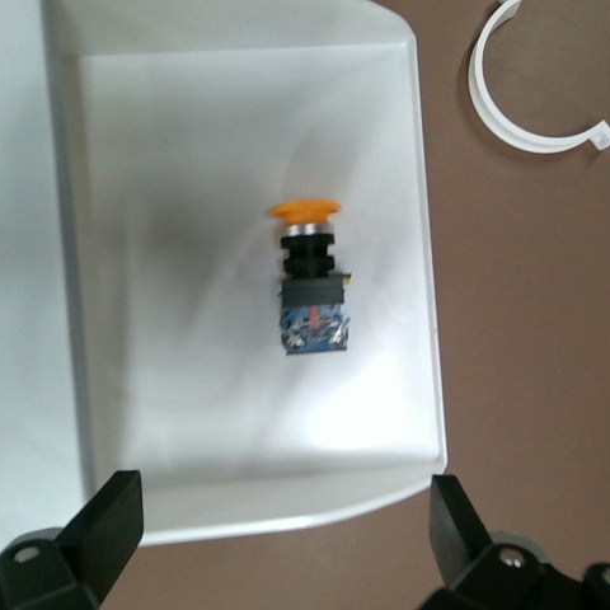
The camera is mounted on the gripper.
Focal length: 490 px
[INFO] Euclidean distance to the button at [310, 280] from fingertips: 12.0cm
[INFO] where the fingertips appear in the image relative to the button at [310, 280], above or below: below
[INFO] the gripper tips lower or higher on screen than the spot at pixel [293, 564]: higher
